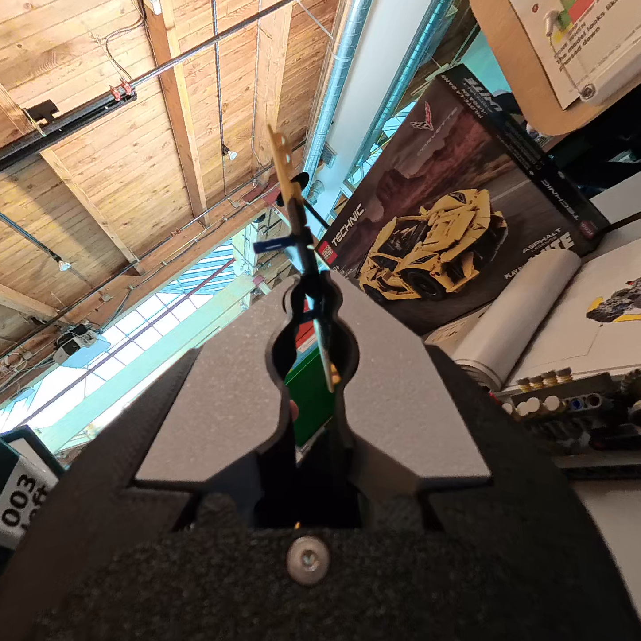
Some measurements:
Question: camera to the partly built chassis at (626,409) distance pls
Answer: 17.4 centimeters

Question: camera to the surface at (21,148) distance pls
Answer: 230.8 centimeters

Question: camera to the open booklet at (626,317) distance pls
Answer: 25.3 centimeters

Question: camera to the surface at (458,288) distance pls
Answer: 53.8 centimeters

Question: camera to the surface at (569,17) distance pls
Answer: 32.4 centimeters

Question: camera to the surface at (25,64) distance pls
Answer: 231.9 centimeters

